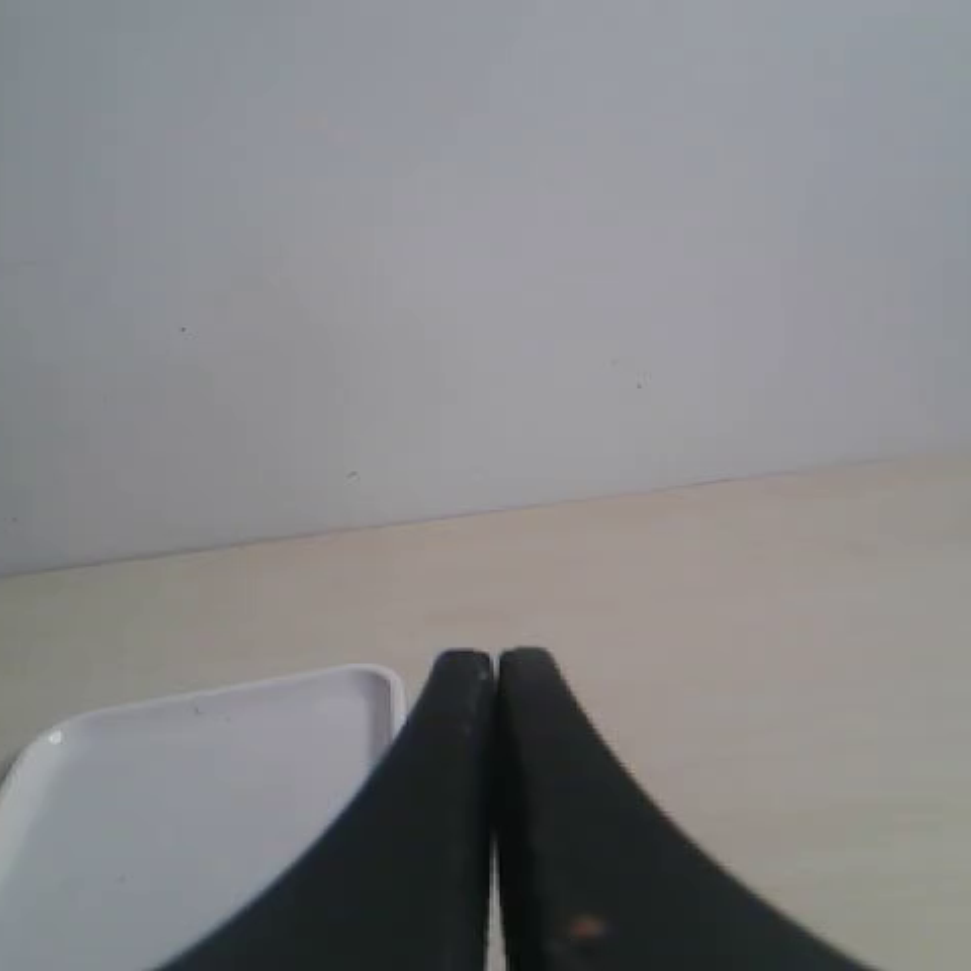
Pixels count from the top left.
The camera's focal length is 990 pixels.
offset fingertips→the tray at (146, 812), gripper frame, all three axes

left by 152 millimetres, then down by 238 millimetres, then forward by 268 millimetres

